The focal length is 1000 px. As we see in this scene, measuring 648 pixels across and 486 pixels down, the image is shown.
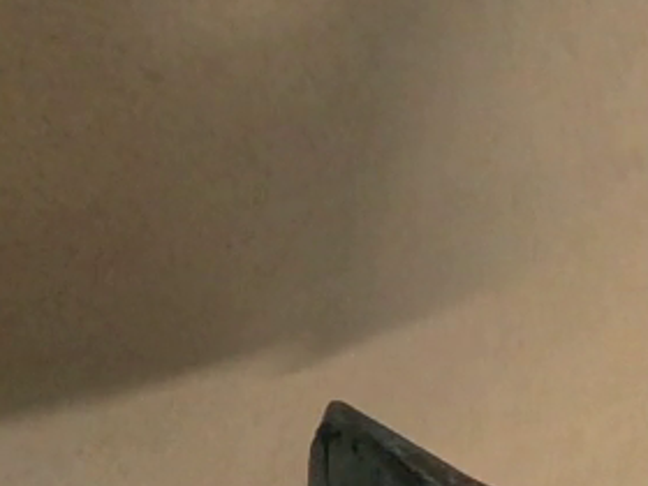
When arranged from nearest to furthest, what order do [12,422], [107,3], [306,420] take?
[107,3], [12,422], [306,420]

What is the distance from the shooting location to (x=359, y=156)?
0.161 metres

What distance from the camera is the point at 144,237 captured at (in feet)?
0.485

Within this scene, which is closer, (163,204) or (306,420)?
(163,204)

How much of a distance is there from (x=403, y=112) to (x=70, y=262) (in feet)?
0.183

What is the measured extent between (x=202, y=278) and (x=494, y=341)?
6.5cm

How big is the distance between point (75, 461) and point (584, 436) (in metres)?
0.114

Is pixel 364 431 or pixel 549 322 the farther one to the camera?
pixel 549 322

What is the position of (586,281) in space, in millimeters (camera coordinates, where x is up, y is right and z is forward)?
(-7, 47, 202)

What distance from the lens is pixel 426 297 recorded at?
0.183 metres

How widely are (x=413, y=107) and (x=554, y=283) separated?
0.175ft

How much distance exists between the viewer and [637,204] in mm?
198

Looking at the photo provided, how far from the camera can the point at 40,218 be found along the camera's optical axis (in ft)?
0.450

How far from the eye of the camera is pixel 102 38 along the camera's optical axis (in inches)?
5.13

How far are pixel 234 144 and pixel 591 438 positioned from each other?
0.119 m

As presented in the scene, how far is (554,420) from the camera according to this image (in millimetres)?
219

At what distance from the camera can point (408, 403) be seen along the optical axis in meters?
0.195

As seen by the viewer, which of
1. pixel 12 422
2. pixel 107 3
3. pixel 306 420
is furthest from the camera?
pixel 306 420

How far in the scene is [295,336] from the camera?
17.2cm

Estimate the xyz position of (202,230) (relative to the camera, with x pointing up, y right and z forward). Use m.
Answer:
(0.002, -0.019, 0.152)

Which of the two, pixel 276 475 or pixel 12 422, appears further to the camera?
pixel 276 475

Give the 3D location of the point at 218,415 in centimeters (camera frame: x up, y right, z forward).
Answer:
(-3.0, -1.8, 17.4)

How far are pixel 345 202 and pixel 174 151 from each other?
33 mm
